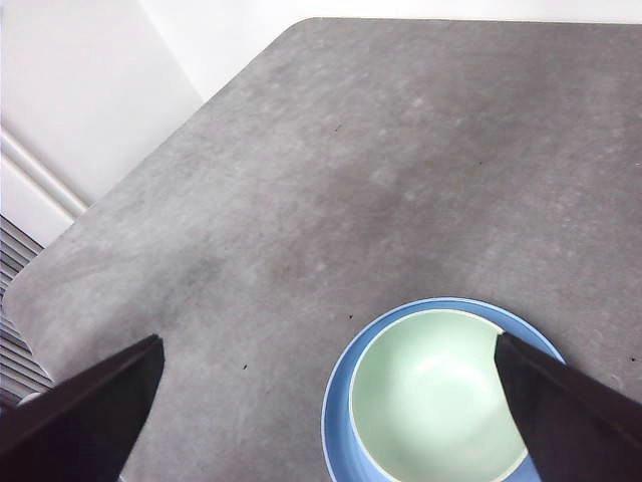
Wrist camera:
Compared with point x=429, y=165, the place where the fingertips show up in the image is lower.
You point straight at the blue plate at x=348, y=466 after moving 15 mm right and 232 mm down.
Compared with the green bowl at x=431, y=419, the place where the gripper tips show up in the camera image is higher.
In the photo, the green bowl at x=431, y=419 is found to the right of the gripper.
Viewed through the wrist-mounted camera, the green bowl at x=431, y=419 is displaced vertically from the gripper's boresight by 203 mm down.
